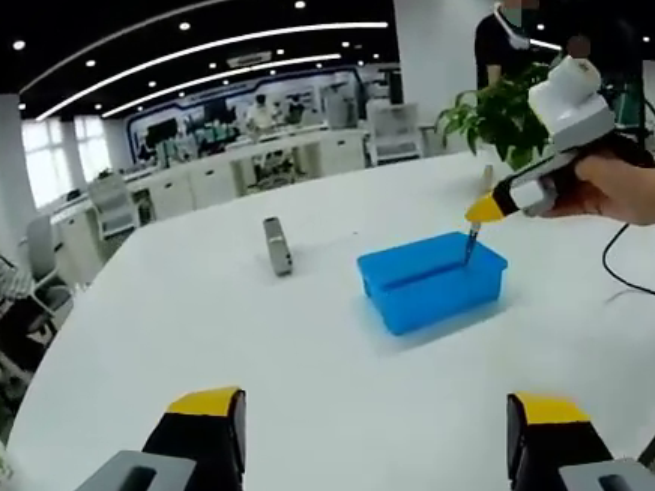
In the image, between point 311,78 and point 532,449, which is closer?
point 532,449

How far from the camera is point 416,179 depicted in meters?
0.94

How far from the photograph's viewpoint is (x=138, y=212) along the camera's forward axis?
263.2 centimetres

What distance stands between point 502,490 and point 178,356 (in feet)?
1.29

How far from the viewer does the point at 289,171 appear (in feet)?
14.82

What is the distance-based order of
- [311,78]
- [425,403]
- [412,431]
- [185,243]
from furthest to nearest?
[311,78], [185,243], [425,403], [412,431]

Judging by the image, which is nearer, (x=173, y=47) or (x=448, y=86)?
(x=448, y=86)

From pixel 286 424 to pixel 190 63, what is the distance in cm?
601.2

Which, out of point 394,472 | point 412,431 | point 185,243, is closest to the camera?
point 394,472

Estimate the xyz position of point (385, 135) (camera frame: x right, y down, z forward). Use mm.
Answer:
(520, -1027, 2805)

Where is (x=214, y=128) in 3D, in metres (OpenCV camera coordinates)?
(-2.024, -1.984, 4.997)

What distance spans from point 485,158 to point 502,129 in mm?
541

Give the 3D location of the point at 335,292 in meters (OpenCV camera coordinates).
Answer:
(0.011, 0.067, 0.455)

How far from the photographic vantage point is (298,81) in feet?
16.51

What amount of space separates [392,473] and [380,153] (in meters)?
2.86

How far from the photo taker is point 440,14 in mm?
2348

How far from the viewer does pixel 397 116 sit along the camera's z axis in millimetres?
2783

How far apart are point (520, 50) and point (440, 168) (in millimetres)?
940

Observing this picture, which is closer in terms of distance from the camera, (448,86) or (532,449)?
(532,449)

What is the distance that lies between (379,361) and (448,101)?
3.15 metres

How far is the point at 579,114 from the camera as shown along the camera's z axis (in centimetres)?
17.7

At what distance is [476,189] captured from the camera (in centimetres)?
76.2

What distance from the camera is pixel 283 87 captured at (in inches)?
197.53
